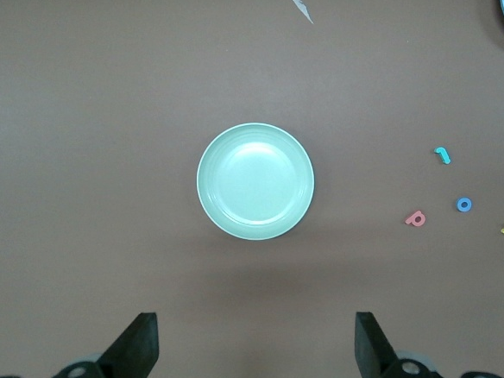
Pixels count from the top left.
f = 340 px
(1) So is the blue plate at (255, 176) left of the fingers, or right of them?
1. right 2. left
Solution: 2. left
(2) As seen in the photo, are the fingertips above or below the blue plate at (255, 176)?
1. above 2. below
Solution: 2. below
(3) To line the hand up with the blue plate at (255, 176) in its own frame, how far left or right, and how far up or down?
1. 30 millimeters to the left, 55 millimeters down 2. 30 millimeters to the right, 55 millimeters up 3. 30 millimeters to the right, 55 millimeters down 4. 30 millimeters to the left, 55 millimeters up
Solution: 4. 30 millimeters to the left, 55 millimeters up
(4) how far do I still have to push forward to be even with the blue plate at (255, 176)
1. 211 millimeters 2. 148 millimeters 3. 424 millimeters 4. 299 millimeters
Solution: 3. 424 millimeters
